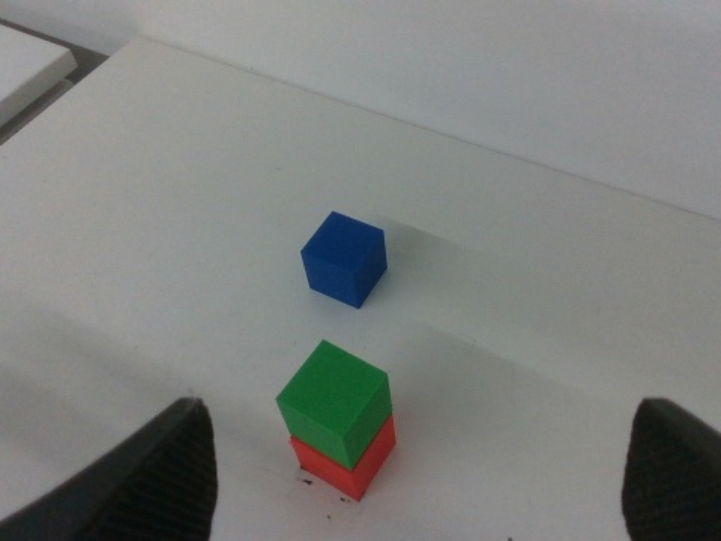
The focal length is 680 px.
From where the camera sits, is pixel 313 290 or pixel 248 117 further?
pixel 248 117

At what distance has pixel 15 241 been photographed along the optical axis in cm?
63.5

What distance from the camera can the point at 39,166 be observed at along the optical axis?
2.274 ft

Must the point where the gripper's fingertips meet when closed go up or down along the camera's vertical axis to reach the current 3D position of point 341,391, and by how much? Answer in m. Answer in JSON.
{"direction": "down", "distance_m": 0.041}

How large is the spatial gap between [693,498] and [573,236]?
52.2 cm

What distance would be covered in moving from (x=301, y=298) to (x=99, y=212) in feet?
0.729

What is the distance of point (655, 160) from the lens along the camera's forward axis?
0.577 metres

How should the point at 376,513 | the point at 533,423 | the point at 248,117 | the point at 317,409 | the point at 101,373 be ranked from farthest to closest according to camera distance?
the point at 248,117 > the point at 101,373 > the point at 533,423 > the point at 376,513 > the point at 317,409

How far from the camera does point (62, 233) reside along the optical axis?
2.086 feet

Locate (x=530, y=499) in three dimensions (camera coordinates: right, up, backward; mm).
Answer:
(116, -156, -462)

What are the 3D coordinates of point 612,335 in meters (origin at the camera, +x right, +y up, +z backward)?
(0.200, -0.052, -0.535)

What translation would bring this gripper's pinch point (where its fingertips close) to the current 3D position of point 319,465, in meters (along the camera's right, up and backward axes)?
(-0.038, -0.098, -0.336)

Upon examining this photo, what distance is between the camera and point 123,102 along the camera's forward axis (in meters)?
0.745

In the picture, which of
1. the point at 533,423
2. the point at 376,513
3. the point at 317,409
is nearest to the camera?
the point at 317,409

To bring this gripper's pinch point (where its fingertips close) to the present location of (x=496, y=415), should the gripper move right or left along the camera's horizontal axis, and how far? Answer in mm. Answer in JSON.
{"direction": "right", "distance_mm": 90}

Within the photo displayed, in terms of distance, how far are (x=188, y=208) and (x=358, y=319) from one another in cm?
20.6

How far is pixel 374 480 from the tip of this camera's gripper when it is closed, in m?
0.376

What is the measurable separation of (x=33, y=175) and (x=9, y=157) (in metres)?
0.044

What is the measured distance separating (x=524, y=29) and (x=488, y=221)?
164 mm

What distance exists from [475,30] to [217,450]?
0.396 metres

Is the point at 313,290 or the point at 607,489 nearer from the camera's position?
the point at 607,489

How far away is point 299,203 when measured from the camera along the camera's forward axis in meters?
0.638

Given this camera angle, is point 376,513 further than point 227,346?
No

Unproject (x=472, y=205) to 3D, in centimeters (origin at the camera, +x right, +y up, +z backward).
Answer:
(10.3, 6.0, -62.3)

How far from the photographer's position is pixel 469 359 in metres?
0.529

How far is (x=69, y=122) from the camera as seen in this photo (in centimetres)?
73.3

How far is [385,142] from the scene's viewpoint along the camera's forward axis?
2.232ft
